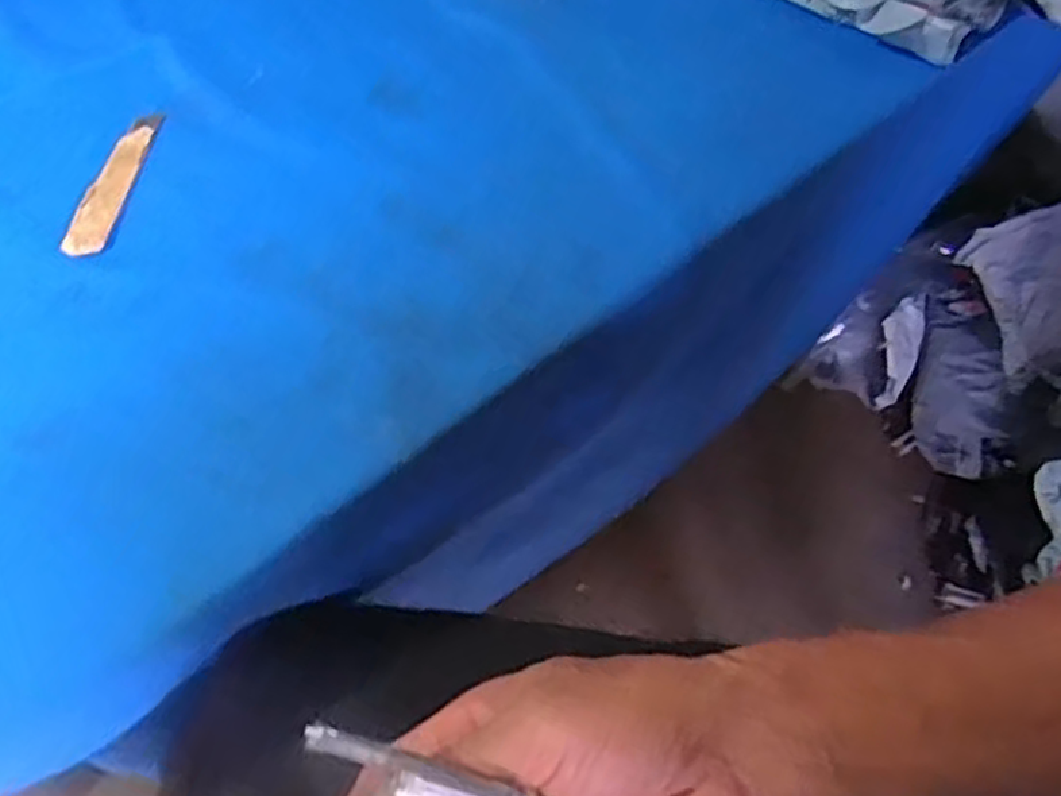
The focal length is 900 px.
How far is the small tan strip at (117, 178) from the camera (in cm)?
54.6
